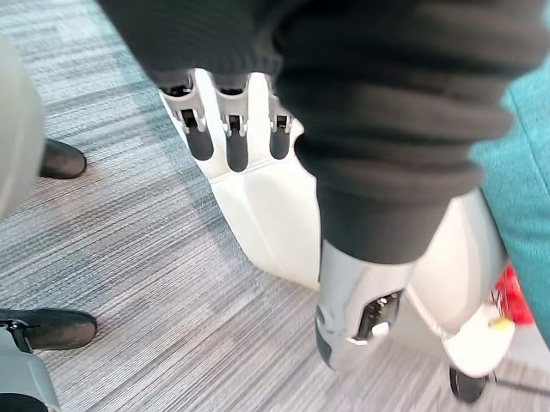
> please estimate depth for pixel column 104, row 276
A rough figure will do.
I'd say 49 centimetres.
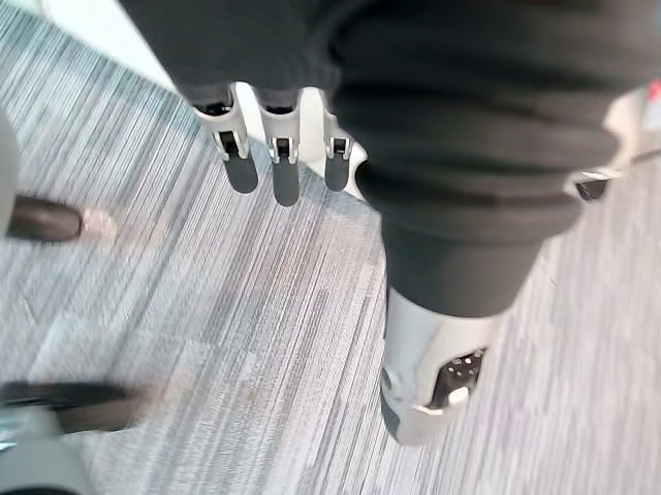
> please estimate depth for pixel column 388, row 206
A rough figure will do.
I'd say 7 centimetres.
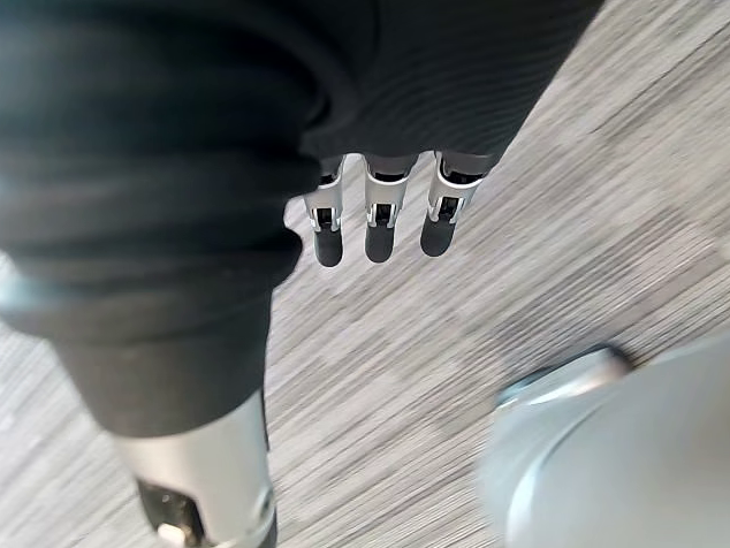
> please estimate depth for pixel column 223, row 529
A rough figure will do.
I'd say 7 centimetres.
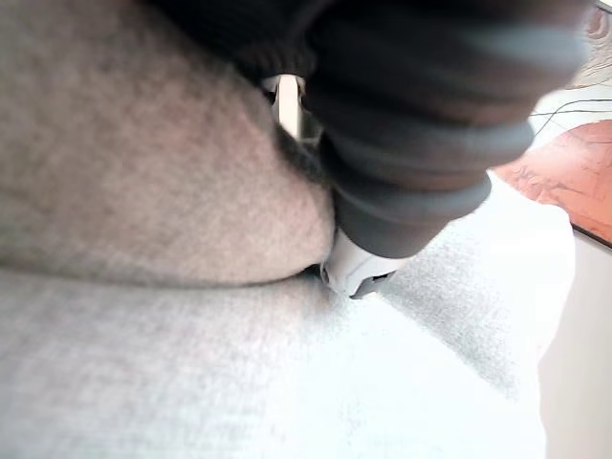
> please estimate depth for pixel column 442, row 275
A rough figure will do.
I'd say 12 centimetres.
